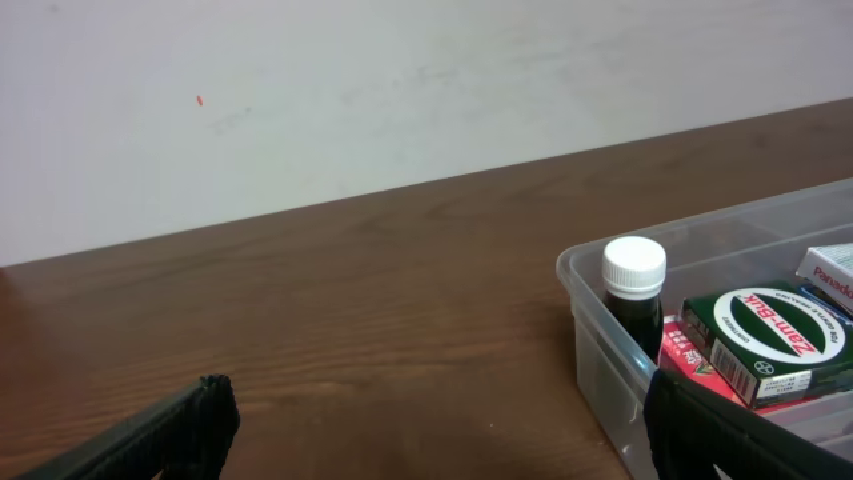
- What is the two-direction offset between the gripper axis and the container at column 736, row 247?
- Right 197 mm / down 52 mm.
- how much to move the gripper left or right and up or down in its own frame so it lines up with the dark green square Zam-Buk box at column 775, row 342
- Right 176 mm / down 70 mm.
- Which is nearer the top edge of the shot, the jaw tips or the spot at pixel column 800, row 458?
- The jaw tips.
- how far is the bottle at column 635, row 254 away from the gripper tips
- 161 mm.
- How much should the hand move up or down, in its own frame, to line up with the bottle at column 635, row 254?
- Down 29 mm.
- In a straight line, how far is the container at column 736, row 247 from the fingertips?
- 268 mm.
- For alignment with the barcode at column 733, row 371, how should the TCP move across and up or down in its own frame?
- Right 158 mm / down 86 mm.
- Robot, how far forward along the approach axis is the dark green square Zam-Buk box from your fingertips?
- 103 mm.
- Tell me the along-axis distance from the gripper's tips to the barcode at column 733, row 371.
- 99 mm.
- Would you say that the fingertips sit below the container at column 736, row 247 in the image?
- Yes.
